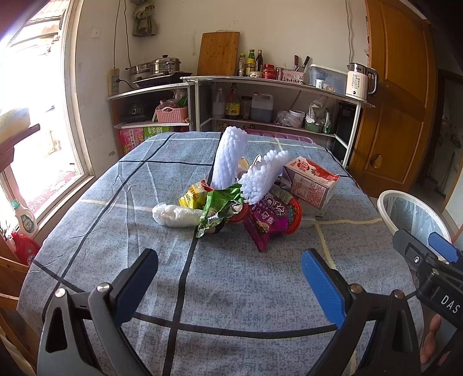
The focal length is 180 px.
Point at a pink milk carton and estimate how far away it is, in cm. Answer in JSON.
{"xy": [312, 182], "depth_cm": 19.9}
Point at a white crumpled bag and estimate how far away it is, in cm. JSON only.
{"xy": [175, 215], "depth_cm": 21.0}
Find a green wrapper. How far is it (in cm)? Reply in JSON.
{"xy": [219, 209], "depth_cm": 19.7}
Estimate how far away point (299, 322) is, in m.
0.124
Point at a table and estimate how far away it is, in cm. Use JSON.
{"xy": [86, 219], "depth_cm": 21.4}
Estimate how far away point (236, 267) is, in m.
0.179
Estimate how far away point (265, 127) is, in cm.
124.5
